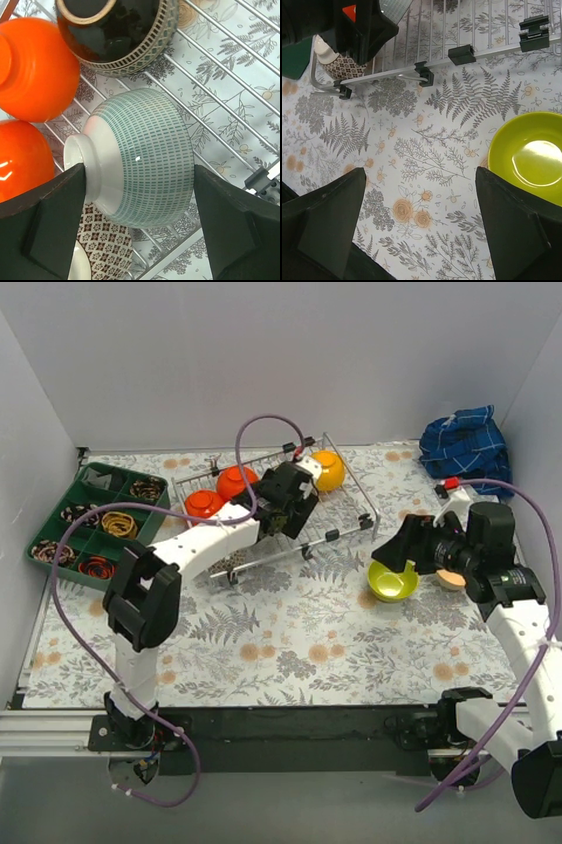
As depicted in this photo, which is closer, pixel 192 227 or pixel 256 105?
pixel 256 105

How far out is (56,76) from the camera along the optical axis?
219 millimetres

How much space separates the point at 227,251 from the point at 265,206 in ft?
0.08

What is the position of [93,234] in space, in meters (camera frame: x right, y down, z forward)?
(-0.043, 0.086, 0.207)

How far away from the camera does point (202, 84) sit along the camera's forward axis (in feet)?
0.79

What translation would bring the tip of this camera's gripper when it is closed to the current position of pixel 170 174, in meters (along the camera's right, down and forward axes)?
(0.019, 0.002, -0.011)

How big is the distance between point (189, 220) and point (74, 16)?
0.23 metres

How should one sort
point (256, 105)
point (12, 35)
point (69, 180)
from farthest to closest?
point (256, 105)
point (12, 35)
point (69, 180)

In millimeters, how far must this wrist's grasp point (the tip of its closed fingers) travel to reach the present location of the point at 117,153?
21

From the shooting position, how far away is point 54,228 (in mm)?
95

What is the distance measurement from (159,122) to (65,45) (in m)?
0.14

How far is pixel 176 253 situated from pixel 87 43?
189mm

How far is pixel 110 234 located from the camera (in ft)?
0.71

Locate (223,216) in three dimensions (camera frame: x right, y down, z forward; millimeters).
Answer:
(34, 31, 93)

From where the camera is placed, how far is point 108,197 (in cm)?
14.3

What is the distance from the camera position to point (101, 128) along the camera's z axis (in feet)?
0.48

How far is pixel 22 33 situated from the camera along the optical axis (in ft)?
0.68

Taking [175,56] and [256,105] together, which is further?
[175,56]

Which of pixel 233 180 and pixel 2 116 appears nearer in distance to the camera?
pixel 233 180

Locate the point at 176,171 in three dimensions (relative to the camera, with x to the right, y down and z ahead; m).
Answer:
(0.022, 0.019, 0.138)

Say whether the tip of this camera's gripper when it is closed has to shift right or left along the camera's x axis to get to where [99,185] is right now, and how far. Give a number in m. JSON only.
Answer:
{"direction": "left", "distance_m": 0.025}

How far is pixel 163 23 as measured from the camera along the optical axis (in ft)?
0.59

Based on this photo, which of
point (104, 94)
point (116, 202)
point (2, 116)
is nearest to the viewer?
point (116, 202)

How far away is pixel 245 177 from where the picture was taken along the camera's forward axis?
23.4 cm

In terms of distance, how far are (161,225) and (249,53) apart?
0.607 ft

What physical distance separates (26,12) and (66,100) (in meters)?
0.17

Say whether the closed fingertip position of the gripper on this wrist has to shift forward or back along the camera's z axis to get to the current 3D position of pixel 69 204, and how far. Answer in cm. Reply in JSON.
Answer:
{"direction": "back", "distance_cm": 3.5}
